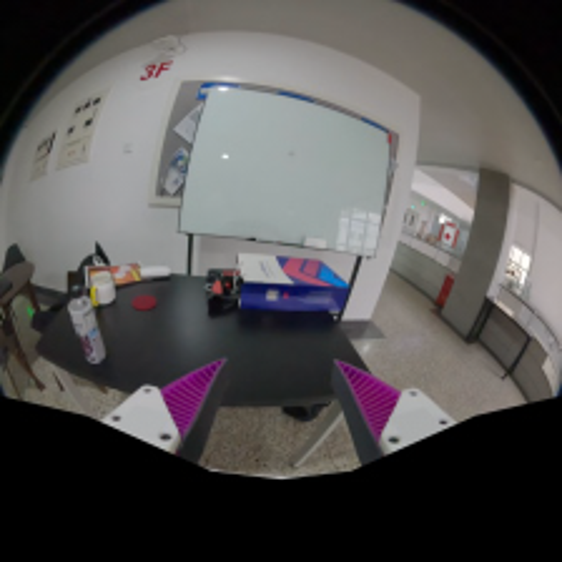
How far is the corridor seen at 415,312 from me, looking through this camera, in mm?
Answer:
2918
Between point 262,427 and the dark worktop seen at 189,339, which is nearer the lens?
Answer:
dark worktop seen at 189,339
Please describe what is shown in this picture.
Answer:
A gripper with purple ridged fingers faces a dark table holding several objects, with a large board on a stand behind it and an open hallway to the right.
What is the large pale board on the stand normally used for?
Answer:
Writing and drawing with markers
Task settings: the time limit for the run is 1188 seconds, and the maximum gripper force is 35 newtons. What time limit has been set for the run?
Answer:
1188 seconds
